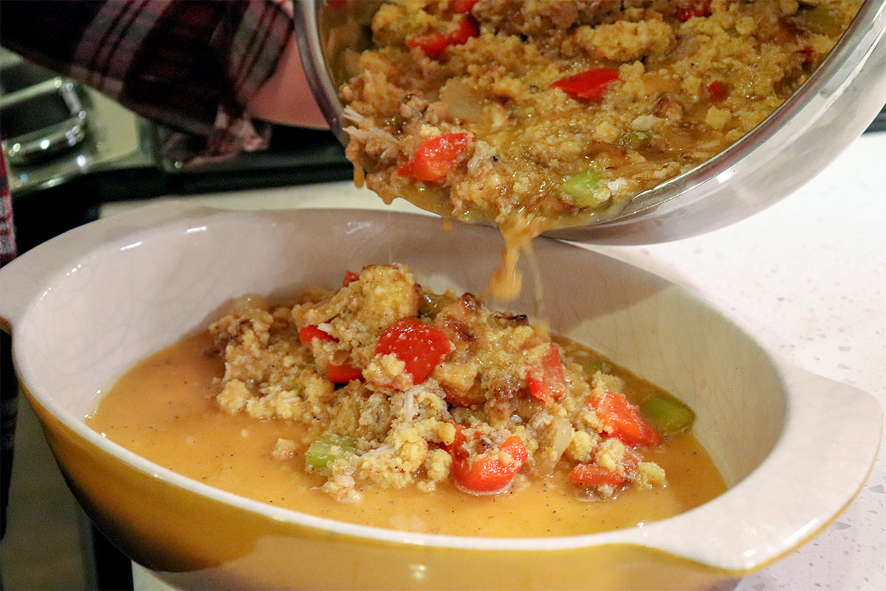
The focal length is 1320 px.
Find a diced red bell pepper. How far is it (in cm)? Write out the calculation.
Location: (486, 465)
Edges: (452, 465), (524, 462)
Apparent span = sqrt((524 - 452)^2 + (465 - 462)^2) = 72 px
Real span ≈ 2.5 cm
Distance = focal length * real span / apparent span = 1320 * 2.5 / 72 = 45.8 cm
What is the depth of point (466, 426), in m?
0.477
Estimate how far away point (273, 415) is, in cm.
49.9
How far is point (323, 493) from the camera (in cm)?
45.4
